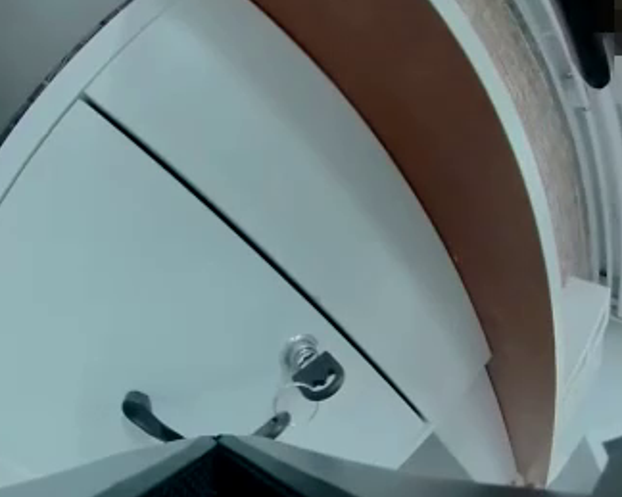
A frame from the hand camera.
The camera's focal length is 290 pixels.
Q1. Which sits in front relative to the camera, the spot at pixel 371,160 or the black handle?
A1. the black handle

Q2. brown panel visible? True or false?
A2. true

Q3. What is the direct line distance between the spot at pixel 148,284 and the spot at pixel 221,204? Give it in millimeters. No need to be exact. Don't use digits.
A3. forty-three millimetres

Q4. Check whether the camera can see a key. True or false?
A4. true

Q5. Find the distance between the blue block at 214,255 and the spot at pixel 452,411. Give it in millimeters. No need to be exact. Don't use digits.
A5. blue block not visible

